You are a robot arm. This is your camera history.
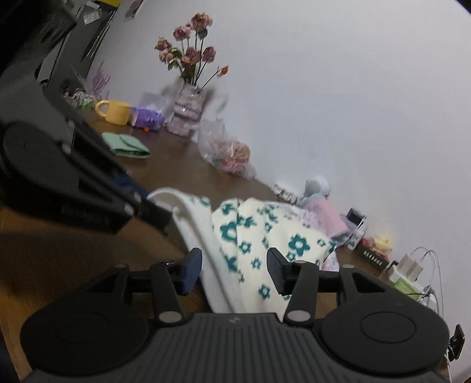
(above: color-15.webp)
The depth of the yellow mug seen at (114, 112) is 652 mm.
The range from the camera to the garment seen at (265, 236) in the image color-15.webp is 254 mm.
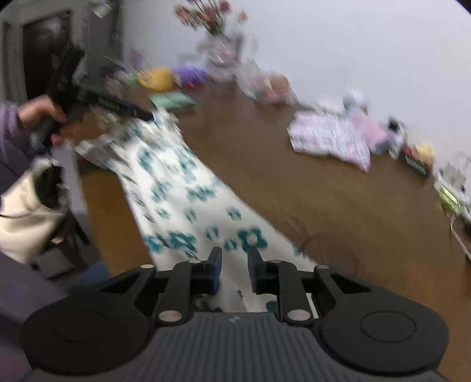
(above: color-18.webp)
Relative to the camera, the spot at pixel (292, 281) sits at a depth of 77 mm.
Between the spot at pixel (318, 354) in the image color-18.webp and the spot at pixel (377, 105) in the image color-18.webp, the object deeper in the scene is the spot at pixel (377, 105) in the image color-18.webp.
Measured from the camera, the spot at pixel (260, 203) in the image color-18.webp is 269 mm away.
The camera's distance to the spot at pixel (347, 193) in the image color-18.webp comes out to 320 mm.
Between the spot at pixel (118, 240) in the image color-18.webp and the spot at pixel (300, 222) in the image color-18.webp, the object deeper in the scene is the spot at pixel (300, 222) in the image color-18.webp.
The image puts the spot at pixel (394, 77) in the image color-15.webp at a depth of 514 mm.
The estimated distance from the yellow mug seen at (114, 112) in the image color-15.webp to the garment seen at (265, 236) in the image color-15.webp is 713 mm.
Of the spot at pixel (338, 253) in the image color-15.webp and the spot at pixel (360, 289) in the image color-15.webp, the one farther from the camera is the spot at pixel (338, 253) in the image color-15.webp.
